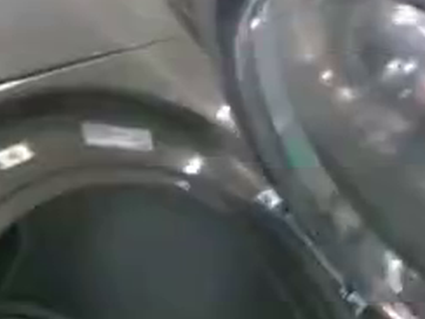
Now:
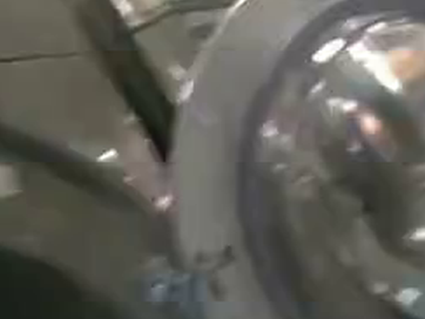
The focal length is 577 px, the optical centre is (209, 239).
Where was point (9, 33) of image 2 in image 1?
[127, 28]
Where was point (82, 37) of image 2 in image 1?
[179, 24]
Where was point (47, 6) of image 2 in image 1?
[145, 4]
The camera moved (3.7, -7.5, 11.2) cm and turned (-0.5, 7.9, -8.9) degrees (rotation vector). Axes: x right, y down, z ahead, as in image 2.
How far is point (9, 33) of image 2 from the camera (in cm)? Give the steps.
In image 1: (127, 28)
Lens distortion: small
With the camera's turn undone = (127, 28) rotated by (0.5, -7.9, 8.9) degrees = (79, 0)
Shift in x = 79 − 9 = 70 px
Pixels from centre = 79 − 209 = -130 px
Depth = (focal length × move right − pixels from centre × move ahead) / shift = (577 × 3.7 − (-130) × 11.2) / 70 = (2134.9 − (-1456)) / 70 = 3590.9 / 70 = 51.3 cm
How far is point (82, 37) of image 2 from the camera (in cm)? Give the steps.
In image 1: (179, 24)
Lens distortion: small
With the camera's turn undone = (179, 24) rotated by (0.5, -7.9, 8.9) degrees = (133, 7)
Shift in x = 133 − 82 = 51 px
Pixels from centre = 133 − 209 = -76 px
Depth = (focal length × move right − pixels from centre × move ahead) / shift = (577 × 3.7 − (-76) × 11.2) / 51 = (2134.9 − (-851.2)) / 51 = 2986.1 / 51 = 58.6 cm
